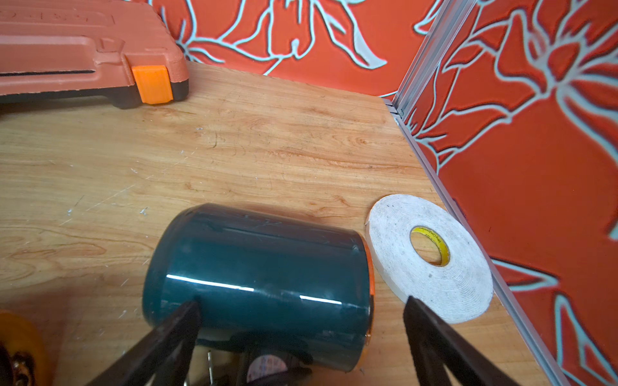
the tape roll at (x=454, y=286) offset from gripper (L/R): 135 millimeters to the right
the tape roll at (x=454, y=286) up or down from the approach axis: down
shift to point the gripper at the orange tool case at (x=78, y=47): 241 millimeters to the left, then 110 millimeters up
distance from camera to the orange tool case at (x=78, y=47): 230 millimeters
